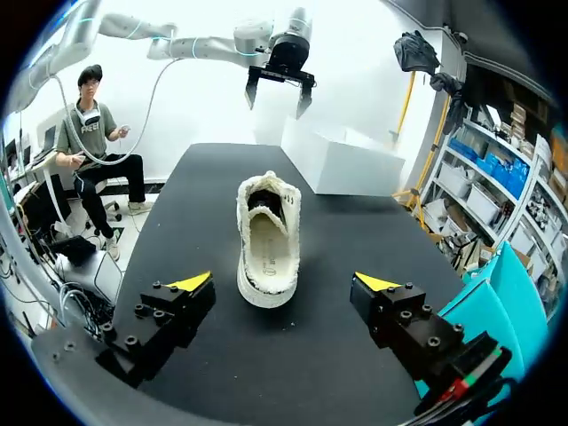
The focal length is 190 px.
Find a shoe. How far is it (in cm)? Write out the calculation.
Pixel: (259, 250)
Endpoints: (241, 239), (298, 239)
Span in pixels = 298 - 241 = 57 px
Physical span ~ 7.1 cm
Depth = focal length * physical span / span in pixels = 190 * 7.1 / 57 = 23.7 cm
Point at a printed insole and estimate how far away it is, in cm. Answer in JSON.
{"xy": [269, 265], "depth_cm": 24.0}
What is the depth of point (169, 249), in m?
0.25
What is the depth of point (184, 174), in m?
0.45
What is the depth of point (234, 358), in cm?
14.9
